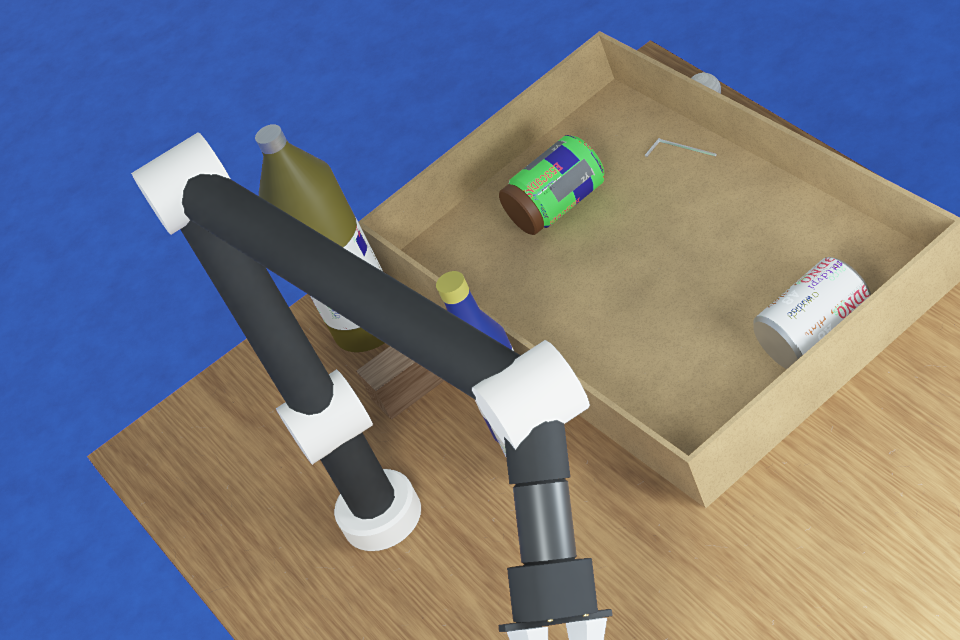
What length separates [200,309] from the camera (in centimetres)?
390.6

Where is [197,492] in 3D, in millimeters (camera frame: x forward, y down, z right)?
(2253, 196, -321)

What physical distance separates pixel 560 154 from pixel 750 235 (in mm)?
250

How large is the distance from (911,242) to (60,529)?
6.430 ft

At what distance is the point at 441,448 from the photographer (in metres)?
2.180

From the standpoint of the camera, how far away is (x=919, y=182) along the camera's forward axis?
138.54 inches

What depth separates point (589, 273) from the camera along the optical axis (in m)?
2.289

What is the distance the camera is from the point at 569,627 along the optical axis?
166.0 cm

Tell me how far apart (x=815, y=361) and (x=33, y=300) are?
243.6 cm

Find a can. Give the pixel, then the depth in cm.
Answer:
(809, 310), 204.8 cm

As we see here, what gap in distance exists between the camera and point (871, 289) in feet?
7.003

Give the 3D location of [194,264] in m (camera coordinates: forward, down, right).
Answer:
(4.007, -0.112, -0.578)

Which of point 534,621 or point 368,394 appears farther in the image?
point 368,394

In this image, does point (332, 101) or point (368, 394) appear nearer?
point (368, 394)

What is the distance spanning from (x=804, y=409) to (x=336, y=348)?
1.942 feet

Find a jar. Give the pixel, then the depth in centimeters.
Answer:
(552,184), 232.0 centimeters

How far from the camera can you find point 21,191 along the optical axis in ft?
14.340

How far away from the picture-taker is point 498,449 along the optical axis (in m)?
2.152

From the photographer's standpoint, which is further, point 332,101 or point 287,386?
point 332,101
